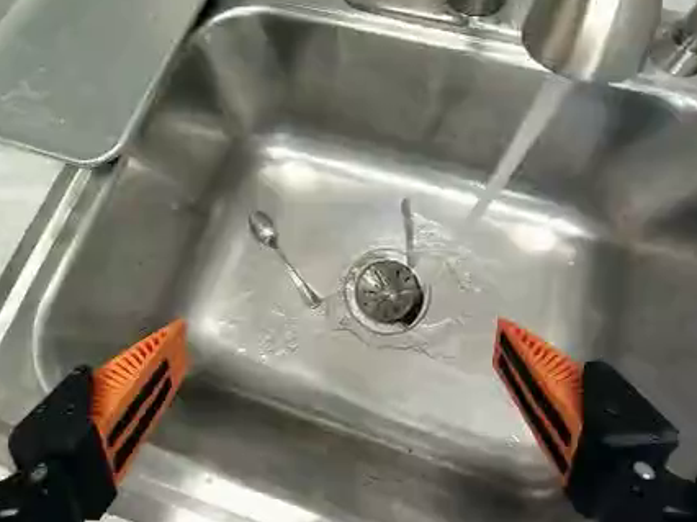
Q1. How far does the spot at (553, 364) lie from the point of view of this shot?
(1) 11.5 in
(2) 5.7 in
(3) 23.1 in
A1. (2) 5.7 in

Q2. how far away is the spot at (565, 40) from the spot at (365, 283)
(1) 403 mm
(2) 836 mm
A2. (1) 403 mm

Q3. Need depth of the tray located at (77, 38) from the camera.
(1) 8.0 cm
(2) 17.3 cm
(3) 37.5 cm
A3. (3) 37.5 cm

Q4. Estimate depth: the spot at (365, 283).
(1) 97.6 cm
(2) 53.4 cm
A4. (2) 53.4 cm

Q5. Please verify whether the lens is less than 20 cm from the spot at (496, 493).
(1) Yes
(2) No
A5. (2) No

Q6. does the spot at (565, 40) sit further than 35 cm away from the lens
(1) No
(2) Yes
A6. (1) No

